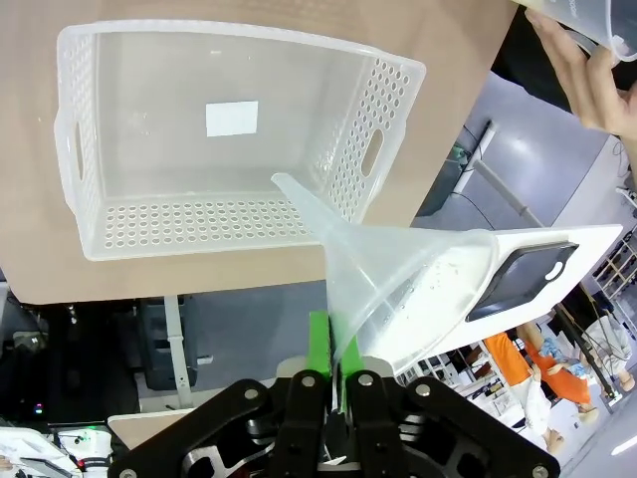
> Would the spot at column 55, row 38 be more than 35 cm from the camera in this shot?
no
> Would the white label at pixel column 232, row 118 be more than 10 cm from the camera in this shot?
yes
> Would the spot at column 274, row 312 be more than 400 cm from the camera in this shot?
no
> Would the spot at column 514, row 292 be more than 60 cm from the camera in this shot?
yes
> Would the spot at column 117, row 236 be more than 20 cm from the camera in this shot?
yes
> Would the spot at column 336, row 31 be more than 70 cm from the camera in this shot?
no
